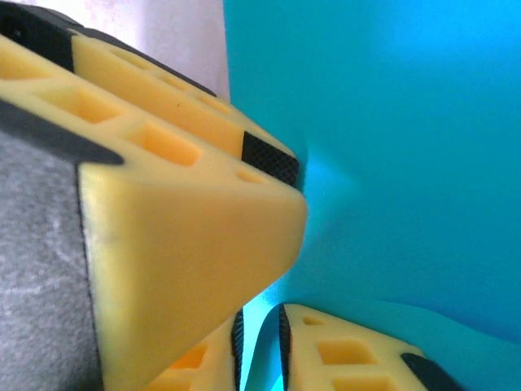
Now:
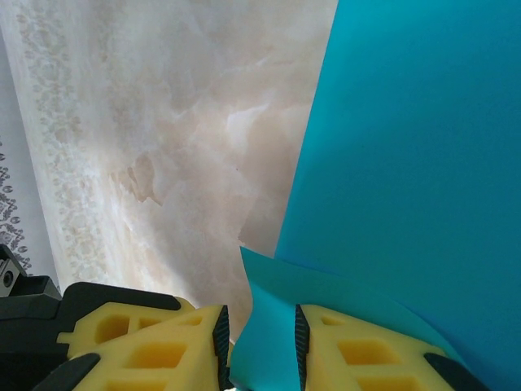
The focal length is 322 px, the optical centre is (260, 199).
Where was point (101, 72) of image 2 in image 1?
hidden
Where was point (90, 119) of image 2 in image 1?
hidden
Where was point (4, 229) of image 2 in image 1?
out of view
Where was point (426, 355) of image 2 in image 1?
on the gripper
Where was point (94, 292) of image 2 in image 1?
moved
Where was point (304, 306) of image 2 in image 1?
on the gripper
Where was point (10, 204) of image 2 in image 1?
out of view
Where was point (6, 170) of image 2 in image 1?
out of view
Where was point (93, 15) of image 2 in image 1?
out of view
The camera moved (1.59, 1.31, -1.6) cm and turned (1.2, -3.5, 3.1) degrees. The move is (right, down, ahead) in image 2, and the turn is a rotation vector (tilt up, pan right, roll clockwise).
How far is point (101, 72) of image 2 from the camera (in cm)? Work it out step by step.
Same point in image 1: hidden, so can't triangulate
Depth by eye ~ 19.8 cm
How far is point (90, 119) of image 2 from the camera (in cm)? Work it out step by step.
Same point in image 1: hidden, so can't triangulate
Depth by eye ~ 23.5 cm
